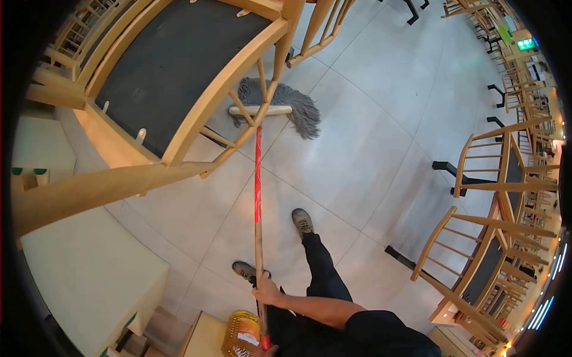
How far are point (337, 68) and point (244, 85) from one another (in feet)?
2.060

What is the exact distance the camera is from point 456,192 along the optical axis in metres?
0.728

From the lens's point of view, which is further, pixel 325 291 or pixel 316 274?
pixel 316 274

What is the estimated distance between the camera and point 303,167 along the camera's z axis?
108.8cm

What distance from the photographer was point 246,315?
3.728 feet

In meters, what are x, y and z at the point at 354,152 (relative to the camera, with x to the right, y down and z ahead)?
(0.385, -0.214, 1.105)

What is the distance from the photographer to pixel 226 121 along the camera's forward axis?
998 millimetres

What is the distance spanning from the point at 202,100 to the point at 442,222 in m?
1.141

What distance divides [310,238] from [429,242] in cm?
67.3

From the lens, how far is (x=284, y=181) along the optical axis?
1075 millimetres

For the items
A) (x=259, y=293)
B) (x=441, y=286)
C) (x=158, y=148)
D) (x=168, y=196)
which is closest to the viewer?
(x=158, y=148)

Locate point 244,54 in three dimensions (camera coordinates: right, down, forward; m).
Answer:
(-0.076, -0.207, 0.228)

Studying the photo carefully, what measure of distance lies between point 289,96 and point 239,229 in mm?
872

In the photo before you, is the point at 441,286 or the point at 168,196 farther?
the point at 168,196

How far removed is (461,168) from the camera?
2.382 feet

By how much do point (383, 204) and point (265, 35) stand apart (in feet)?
3.999

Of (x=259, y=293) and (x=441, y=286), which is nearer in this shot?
(x=259, y=293)

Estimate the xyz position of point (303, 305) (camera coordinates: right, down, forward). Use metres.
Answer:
(0.027, 0.303, 0.394)

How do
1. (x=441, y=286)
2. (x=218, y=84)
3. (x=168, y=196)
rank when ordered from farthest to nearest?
(x=168, y=196)
(x=441, y=286)
(x=218, y=84)

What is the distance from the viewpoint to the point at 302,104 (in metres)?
1.027

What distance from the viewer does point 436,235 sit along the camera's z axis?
2.452 ft

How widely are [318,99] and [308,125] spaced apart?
194 millimetres

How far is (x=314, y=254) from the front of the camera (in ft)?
2.766
